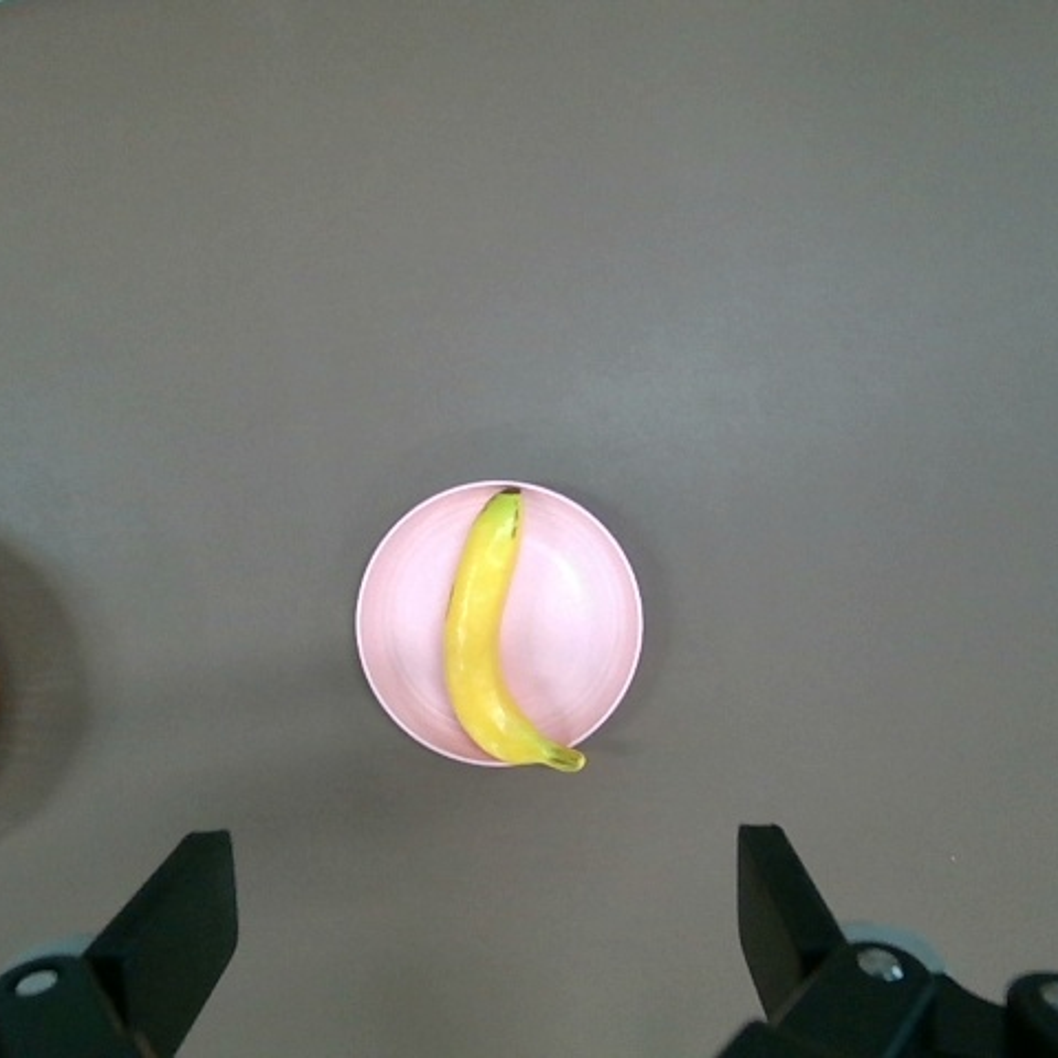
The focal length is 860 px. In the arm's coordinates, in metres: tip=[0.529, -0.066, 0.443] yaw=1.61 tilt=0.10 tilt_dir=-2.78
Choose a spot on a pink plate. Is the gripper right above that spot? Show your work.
Pink plate: pixel (569, 640)
Where the gripper would land: (542, 601)
Gap right in the image ≈ 0.019 m
Gap up in the image ≈ -0.028 m
Image right, in the arm's axes = (cos(yaw), sin(yaw)) = (cos(1.61), sin(1.61)) = (-0.039, 0.999)
Image up, in the arm's axes = (-sin(yaw), cos(yaw)) = (-0.999, -0.039)
Move = gap right × image right + gap up × image up = 0.019 × (-0.039, 0.999) + (-0.028) × (-0.999, -0.039) = (0.027, 0.020) m
Goal = tip + move = (0.529, -0.066) + (0.027, 0.020) = (0.556, -0.046) m
Distance to move = √(0.027² + 0.020²) = 0.034 m
Lined up (within 0.02 m)? 0.034 ≥ 0.02, so no
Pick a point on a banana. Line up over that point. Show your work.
Banana: pixel (486, 710)
Where the gripper would land: (542, 601)
Gap right in the image ≈ -0.038 m
Gap up in the image ≈ -0.069 m
Image right, in the arm's axes = (cos(yaw), sin(yaw)) = (cos(1.61), sin(1.61)) = (-0.039, 0.999)
Image up, in the arm's axes = (-sin(yaw), cos(yaw)) = (-0.999, -0.039)
Move = gap right × image right + gap up × image up = -0.038 × (-0.039, 0.999) + (-0.069) × (-0.999, -0.039) = (0.070, -0.035) m
Goal = tip + move = (0.529, -0.066) + (0.070, -0.035) = (0.599, -0.101) m
Distance to move = √(0.070² + (-0.035)²) = 0.078 m
Lined up to begin with (within 0.02 m)? 0.078 ≥ 0.02, so no
